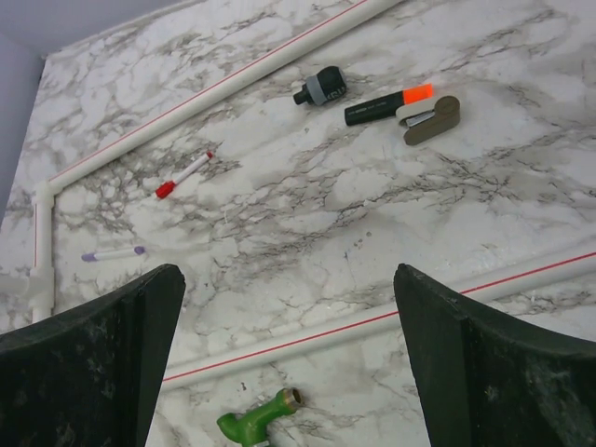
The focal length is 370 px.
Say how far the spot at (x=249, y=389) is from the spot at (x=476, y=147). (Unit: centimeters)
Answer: Approx. 37.3 centimeters
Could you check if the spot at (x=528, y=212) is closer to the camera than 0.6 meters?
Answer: Yes
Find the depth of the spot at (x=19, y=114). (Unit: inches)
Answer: Approx. 31.5 inches
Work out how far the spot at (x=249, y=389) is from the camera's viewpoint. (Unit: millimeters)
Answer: Approx. 424 millimeters
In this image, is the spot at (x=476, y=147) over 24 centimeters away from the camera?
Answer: Yes
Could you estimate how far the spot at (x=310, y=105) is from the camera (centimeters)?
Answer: Approx. 49.0 centimeters
